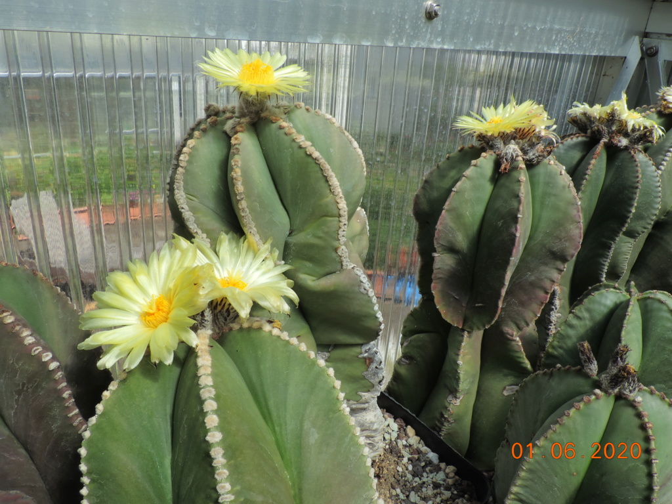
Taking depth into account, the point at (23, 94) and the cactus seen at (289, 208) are 17 cm apart.
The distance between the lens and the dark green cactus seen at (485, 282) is 44 cm.
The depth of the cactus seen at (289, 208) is 40 cm.
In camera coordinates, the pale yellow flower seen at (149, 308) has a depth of 30 cm.
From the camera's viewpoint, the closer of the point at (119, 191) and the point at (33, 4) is the point at (33, 4).
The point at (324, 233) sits 40 cm from the camera.
